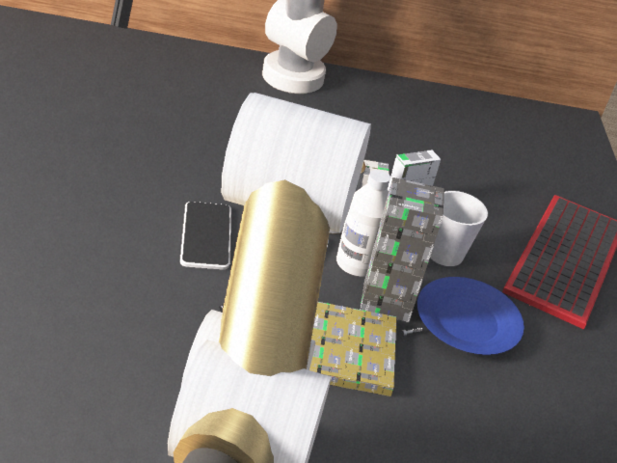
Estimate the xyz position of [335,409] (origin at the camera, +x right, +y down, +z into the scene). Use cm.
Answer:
(3.4, 22.5, 108.6)

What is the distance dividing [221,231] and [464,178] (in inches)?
19.07

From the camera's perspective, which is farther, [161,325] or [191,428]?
[161,325]

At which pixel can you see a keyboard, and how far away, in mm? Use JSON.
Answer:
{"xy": [565, 261], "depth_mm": 1376}

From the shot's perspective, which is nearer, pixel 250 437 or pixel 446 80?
pixel 250 437

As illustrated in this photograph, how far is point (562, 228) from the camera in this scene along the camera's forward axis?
144.2 centimetres

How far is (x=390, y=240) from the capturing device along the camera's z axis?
1.145m

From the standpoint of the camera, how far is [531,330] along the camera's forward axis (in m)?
1.258

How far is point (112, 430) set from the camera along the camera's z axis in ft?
3.310

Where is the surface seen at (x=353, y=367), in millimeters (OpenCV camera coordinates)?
(59, 178, 1124)

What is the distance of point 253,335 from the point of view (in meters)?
0.740

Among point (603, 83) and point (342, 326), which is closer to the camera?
point (342, 326)

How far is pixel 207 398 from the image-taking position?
2.341ft

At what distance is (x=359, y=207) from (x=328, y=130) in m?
0.456

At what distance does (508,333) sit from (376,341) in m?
0.204

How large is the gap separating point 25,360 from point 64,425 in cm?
11.5

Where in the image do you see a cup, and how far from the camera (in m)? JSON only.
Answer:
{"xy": [457, 233], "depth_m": 1.290}

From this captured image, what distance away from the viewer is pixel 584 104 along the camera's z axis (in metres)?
1.818

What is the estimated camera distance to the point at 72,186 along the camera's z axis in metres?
1.350
